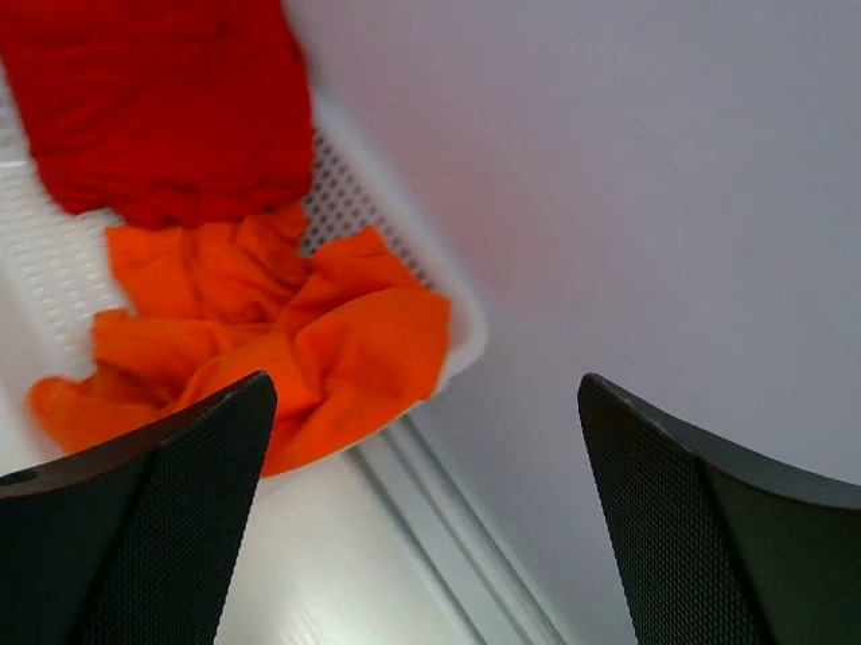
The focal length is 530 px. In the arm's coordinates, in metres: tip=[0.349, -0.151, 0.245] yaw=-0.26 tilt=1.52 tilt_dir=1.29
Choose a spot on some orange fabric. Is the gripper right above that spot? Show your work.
Orange fabric: pixel (347, 335)
Spot straight below the gripper: (291, 557)
Offset right in the picture ≈ -0.003 m
Offset up in the picture ≈ 0.092 m
Picture right, in the arm's axes = (cos(yaw), sin(yaw)) = (cos(-0.26), sin(-0.26)) = (0.966, -0.257)
Picture up, in the arm's axes = (-sin(yaw), cos(yaw)) = (0.257, 0.966)
Move = offset right * picture right + offset up * picture up = -0.003 * (0.966, -0.257) + 0.092 * (0.257, 0.966) = (0.021, 0.090) m
New position = tip + move = (0.349, -0.151) + (0.021, 0.090) = (0.370, -0.061) m
Distance to move = sqrt(0.021^2 + 0.090^2) = 0.092 m
Lined up (within 0.02 m)? 0.092 >= 0.02, so no
